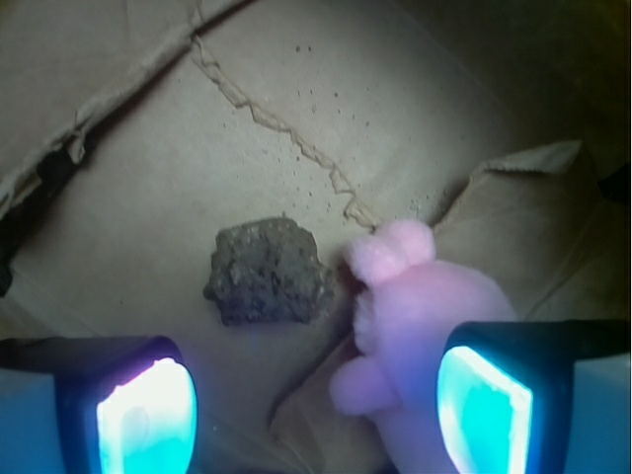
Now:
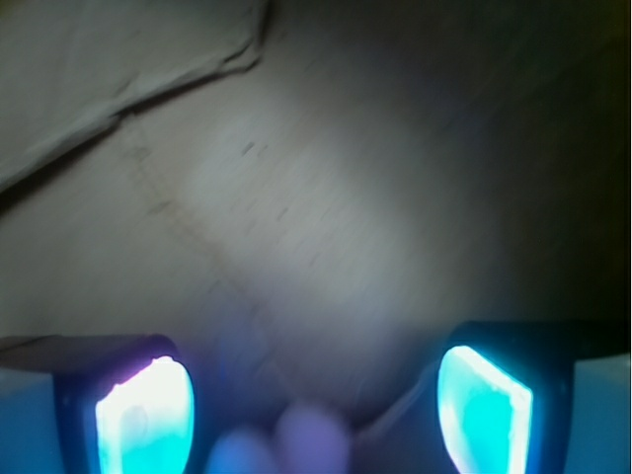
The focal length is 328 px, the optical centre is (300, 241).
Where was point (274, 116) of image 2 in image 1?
[313, 21]
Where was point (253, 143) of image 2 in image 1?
[302, 44]
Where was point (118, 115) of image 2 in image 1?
[190, 36]
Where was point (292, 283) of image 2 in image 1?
[354, 147]
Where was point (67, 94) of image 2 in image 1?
[142, 26]
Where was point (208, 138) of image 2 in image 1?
[267, 45]
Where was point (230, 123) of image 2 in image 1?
[281, 31]
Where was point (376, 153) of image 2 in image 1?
[397, 39]
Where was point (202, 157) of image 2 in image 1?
[265, 61]
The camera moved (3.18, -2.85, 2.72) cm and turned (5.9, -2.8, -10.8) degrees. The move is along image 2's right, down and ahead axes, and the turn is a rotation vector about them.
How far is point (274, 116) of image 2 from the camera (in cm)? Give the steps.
Match in image 1: (313, 21)
Lens distortion: too large to triangulate
Depth ~ 9.3 cm
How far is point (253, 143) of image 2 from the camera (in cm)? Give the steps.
Match in image 1: (302, 44)
Lens distortion: small
With the camera's turn undone = (302, 44) rotated by (-5.9, 2.8, 10.8) degrees = (349, 92)
Parallax in x = 349 - 253 = 96 px
Pixels from centre = 349 - 300 = 49 px
Depth = (focal length * move right - pixels from centre * move ahead) / parallax = (328 * 3.18 - 49 * 2.72) / 96 = (1043.04 - 133.28) / 96 = 909.76 / 96 = 9.5 cm
